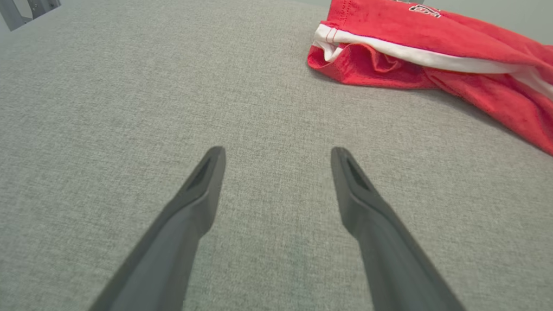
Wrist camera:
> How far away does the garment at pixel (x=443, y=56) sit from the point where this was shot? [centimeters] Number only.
21
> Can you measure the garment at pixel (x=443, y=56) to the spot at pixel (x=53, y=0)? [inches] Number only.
40
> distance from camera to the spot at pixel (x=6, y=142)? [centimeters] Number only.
16
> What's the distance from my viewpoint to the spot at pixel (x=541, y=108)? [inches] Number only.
8
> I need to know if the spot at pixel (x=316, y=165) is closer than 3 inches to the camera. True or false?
false
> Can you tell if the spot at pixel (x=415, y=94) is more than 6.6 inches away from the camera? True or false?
true
